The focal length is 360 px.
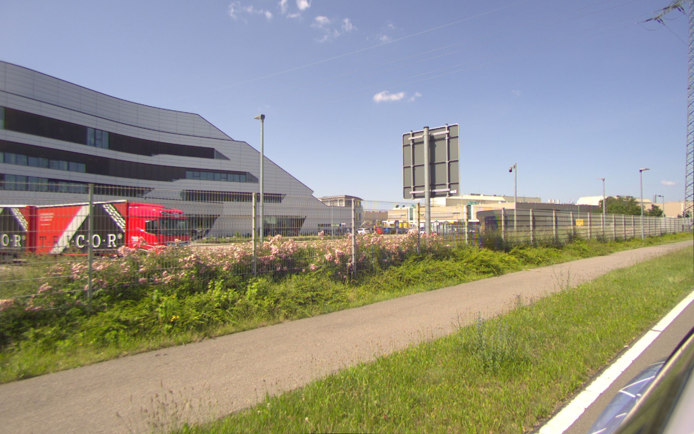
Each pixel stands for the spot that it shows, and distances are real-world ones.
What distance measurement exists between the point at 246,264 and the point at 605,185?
32.7m

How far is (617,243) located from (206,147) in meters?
65.3

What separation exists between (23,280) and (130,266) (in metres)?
1.49

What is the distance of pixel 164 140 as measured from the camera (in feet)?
211

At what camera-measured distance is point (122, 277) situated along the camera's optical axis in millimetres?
5322

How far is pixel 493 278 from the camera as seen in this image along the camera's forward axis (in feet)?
31.1

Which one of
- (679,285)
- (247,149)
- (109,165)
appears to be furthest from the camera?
(247,149)

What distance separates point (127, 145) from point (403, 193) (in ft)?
201

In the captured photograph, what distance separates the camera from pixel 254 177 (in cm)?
7346

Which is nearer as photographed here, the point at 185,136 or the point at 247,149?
the point at 185,136

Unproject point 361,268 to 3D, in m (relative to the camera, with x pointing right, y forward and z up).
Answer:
(0.45, 8.35, -1.26)

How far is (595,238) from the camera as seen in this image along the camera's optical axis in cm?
1873

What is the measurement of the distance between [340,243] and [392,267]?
59.1 inches

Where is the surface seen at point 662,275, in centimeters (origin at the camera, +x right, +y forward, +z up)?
(777, 870, -145)

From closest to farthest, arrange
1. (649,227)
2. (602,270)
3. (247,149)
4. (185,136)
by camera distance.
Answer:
(602,270)
(649,227)
(185,136)
(247,149)

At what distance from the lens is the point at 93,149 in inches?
2149

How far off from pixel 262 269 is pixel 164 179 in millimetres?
65270

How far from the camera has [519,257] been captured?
1188cm

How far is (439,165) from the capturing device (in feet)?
39.7

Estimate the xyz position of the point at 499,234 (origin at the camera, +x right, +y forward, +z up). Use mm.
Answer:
(5673, 12979, -742)

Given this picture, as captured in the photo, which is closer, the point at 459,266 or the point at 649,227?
the point at 459,266

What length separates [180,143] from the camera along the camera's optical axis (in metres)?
66.1

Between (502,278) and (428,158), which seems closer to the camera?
(502,278)
